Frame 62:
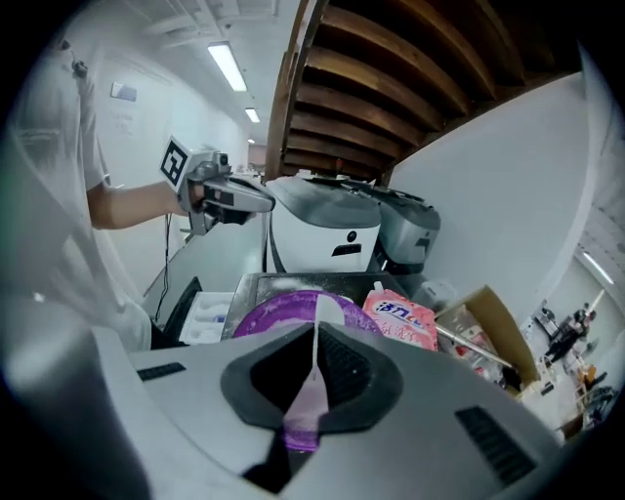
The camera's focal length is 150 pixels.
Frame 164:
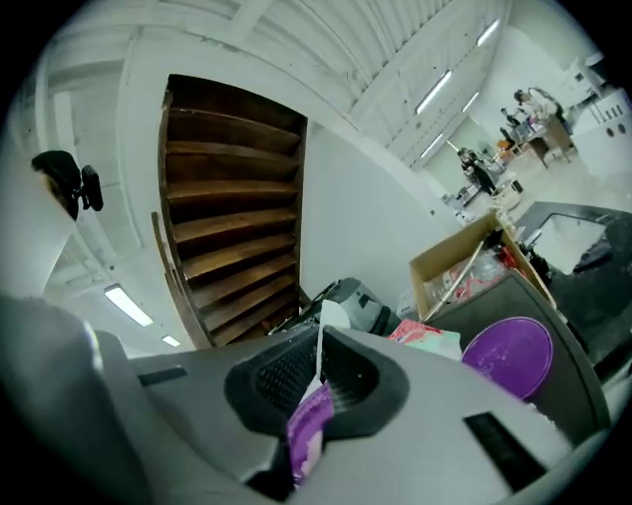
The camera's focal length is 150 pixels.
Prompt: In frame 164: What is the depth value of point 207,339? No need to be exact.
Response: 107 cm

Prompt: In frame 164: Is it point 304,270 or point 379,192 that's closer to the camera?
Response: Point 379,192

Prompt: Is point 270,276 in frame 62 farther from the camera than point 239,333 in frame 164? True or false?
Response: False

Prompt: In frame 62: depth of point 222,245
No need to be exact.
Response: 180 cm

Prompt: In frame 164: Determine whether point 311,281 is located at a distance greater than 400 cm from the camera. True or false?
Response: False

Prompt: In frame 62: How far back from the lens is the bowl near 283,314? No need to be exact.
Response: 19 cm

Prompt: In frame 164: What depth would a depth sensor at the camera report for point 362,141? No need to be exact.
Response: 136 cm

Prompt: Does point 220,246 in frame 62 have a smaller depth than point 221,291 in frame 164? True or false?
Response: False

